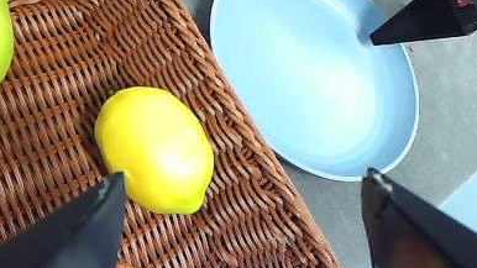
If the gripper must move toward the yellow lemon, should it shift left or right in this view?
left

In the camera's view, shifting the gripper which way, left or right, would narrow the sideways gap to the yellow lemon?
left

